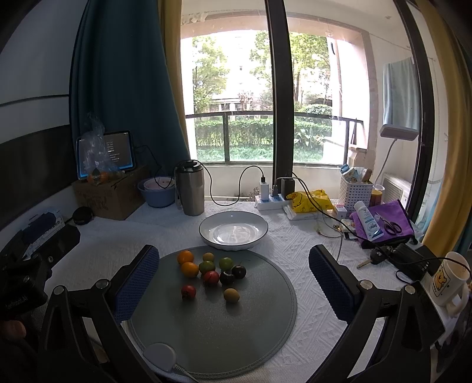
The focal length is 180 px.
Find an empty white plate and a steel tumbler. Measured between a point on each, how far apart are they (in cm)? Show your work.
Empty white plate: at (234, 230), depth ≈ 49.0 cm
Steel tumbler: at (190, 188), depth ≈ 54.7 cm
Offset in the image plane ≈ 17.5 cm
Depth offset = 54.7 - 49.0 = 5.7 cm
Total distance = √(offset in the image plane² + depth offset²) = √(17.5² + 5.7²) = 18.4 cm
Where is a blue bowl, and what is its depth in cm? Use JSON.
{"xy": [158, 191], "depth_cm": 57.9}
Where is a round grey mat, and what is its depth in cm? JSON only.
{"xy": [212, 333], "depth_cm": 21.9}
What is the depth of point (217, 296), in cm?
29.1
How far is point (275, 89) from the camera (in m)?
0.57
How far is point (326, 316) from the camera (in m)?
0.23
